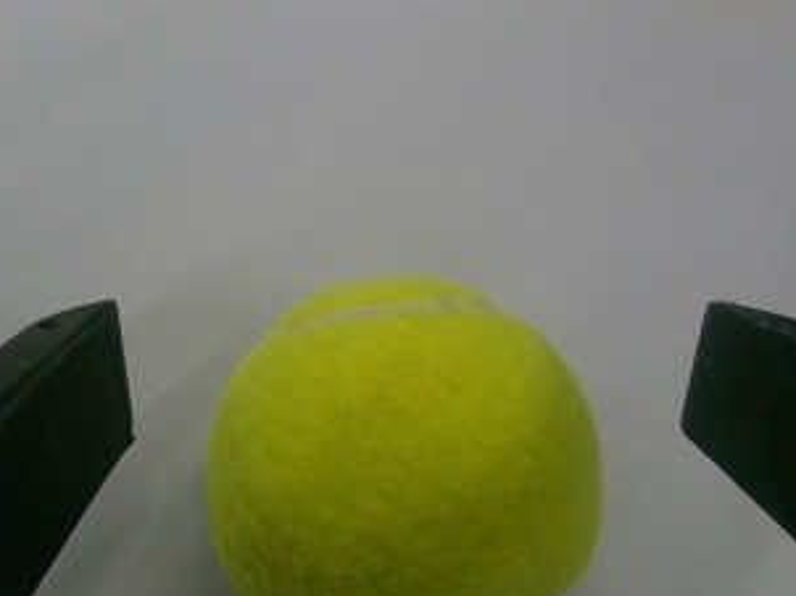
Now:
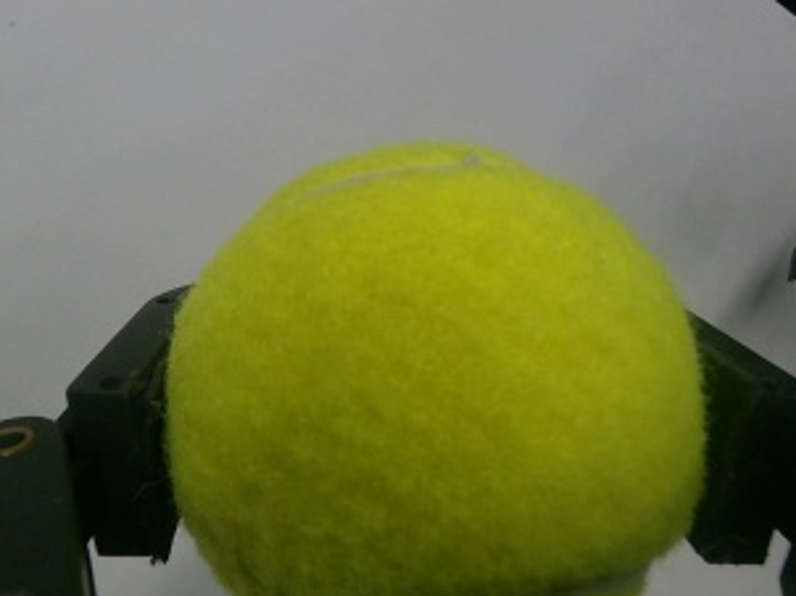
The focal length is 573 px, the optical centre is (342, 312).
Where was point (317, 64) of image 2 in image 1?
[403, 137]
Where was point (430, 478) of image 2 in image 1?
moved
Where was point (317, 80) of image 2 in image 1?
[403, 163]
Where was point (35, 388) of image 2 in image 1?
out of view
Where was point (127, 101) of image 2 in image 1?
[98, 199]
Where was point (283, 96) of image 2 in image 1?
[350, 189]
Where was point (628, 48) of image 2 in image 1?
out of view
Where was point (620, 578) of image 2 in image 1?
on the gripper
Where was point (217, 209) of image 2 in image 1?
hidden
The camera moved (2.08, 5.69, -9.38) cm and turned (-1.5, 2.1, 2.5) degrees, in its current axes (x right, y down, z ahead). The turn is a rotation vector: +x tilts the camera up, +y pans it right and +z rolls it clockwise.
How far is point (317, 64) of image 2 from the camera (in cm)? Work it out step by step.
Same point in image 1: (403, 137)
Lens distortion: small
With the camera's turn undone = (403, 137) rotated by (1.5, -2.1, -2.5) degrees = (374, 119)
Shift in x = 374 - 317 = 57 px
Pixels from centre = 374 - 342 = 32 px
Depth = (focal length * move right - pixels from centre * move ahead) / shift = (573 * 2.08 - 32 * (-9.38)) / 57 = (1191.84 - (-300.16)) / 57 = 1492 / 57 = 26.2 cm
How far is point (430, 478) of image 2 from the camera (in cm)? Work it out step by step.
Same point in image 1: it moved, so can't triangulate
Estimated depth: about 5.5 cm
